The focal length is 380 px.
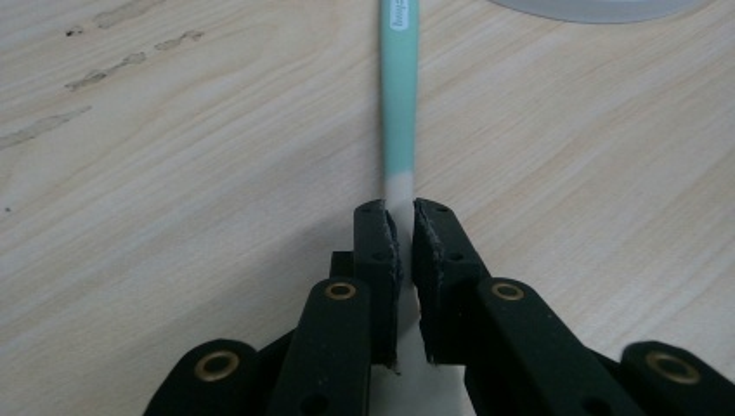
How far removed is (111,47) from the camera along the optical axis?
0.142 m

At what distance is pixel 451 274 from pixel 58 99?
14.9cm

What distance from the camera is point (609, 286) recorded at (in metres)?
0.125

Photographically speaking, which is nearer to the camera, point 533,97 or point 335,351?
point 335,351

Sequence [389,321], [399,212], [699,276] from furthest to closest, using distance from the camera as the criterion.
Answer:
[699,276] → [399,212] → [389,321]

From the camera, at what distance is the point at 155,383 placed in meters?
0.106

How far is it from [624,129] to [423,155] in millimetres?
82

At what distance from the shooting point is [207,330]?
0.367 ft

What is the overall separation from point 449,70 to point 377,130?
41mm

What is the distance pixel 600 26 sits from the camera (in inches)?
6.46

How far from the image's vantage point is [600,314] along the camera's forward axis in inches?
4.81

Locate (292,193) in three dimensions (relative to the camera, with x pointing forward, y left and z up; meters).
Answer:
(0.128, 0.026, 0.005)

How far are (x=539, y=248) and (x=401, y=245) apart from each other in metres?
0.056

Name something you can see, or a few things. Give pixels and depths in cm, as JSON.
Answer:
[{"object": "mint-handled utensil", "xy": [401, 103], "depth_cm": 13.7}]

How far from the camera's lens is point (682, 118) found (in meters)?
0.151

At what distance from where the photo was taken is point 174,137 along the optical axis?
0.132 metres

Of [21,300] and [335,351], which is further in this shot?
[21,300]

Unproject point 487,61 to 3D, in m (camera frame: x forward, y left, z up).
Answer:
(0.153, -0.049, 0.060)
